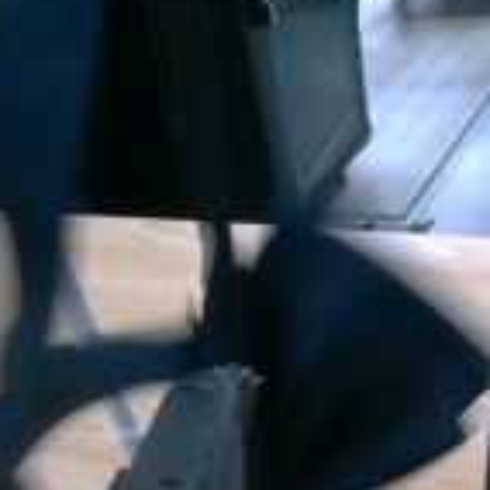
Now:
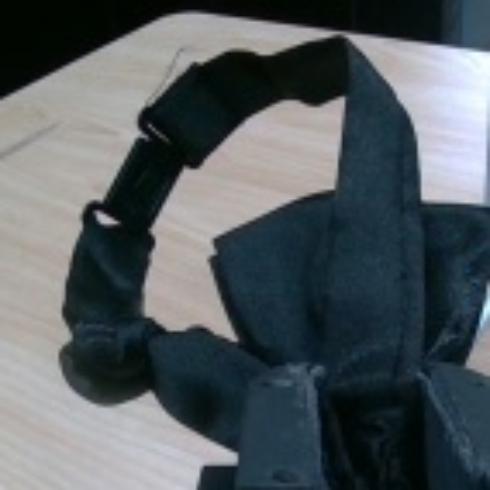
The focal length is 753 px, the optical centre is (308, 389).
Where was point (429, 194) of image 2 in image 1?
hidden
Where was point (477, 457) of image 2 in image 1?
on the gripper
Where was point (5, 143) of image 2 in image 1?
out of view
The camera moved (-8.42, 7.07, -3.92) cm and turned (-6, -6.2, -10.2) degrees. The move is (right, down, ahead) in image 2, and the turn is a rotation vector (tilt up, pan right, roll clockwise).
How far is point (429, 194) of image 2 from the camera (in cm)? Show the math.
Same point in image 1: hidden, so can't triangulate
Depth ≈ 36.8 cm
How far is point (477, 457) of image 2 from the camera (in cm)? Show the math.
Same point in image 1: it moves with the camera, so can't triangulate
Depth ≈ 8.0 cm
